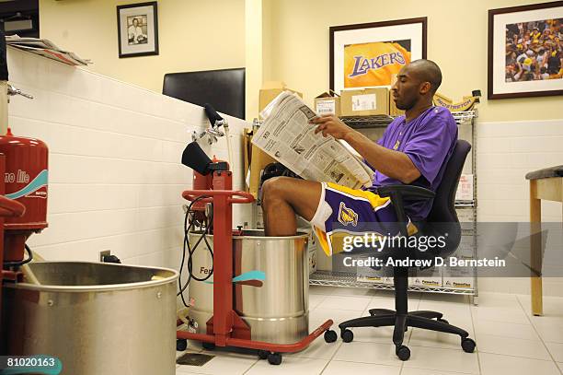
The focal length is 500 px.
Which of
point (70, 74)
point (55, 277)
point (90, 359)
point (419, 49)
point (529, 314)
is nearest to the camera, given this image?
point (90, 359)

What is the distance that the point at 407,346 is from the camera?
2.23 metres

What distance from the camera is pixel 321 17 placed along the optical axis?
155 inches

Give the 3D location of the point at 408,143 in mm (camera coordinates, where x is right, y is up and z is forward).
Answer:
(558, 194, 2195)

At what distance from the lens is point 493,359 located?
7.09 feet

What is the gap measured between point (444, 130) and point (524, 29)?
1785 mm

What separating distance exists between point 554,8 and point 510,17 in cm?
27

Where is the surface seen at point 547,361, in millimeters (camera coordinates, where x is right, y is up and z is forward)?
(1136, -742, 2137)

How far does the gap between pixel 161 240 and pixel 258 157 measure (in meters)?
1.01

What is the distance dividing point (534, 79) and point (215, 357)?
9.17 feet

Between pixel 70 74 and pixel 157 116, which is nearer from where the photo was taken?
pixel 70 74

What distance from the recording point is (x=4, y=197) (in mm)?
1052

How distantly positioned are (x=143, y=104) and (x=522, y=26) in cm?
264

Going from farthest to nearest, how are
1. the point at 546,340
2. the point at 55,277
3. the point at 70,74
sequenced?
the point at 546,340
the point at 70,74
the point at 55,277

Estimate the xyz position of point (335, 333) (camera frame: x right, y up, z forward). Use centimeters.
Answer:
(26, -70, 240)

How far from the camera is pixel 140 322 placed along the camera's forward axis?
117cm

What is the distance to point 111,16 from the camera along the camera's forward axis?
14.8 feet

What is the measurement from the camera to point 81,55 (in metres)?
4.64

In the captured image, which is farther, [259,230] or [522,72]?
[522,72]

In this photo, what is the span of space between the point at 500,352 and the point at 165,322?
1.69 metres

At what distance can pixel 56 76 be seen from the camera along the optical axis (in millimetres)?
1862

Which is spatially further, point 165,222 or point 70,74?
point 165,222

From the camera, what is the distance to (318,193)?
2096 mm
